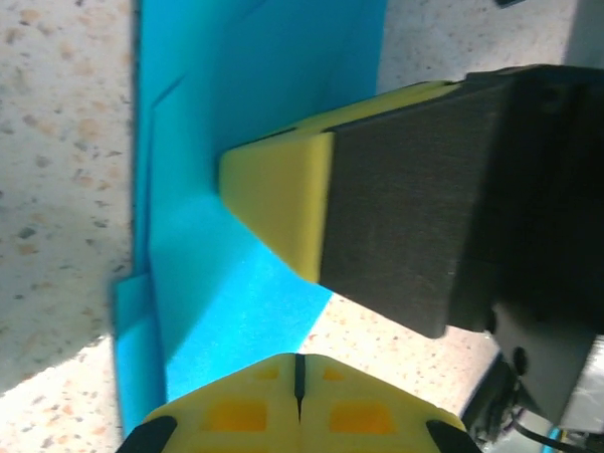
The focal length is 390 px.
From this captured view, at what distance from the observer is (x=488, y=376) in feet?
1.122

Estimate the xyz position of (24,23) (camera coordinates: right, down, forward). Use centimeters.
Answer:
(-5.3, -3.9, 7.4)

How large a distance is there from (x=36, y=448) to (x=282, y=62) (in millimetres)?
121

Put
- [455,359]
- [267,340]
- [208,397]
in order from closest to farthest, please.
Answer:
[208,397], [267,340], [455,359]

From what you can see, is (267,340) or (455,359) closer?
(267,340)

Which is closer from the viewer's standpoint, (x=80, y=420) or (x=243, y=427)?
(x=243, y=427)

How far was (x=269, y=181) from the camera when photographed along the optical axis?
0.304 feet

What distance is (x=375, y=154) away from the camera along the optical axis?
3.15 inches

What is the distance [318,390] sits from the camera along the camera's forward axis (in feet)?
0.234

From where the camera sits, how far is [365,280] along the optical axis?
0.090m

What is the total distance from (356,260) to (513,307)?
4.3 cm

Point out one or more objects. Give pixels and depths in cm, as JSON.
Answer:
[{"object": "paper", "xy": [226, 110], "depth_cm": 10.7}]

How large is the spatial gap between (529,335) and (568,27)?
0.307 m

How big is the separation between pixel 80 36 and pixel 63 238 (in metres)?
0.043

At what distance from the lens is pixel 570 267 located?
3.22 inches

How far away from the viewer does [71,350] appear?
9.3 cm

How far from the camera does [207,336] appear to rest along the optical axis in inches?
4.72

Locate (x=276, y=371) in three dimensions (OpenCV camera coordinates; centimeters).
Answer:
(-0.5, 3.0, 8.0)
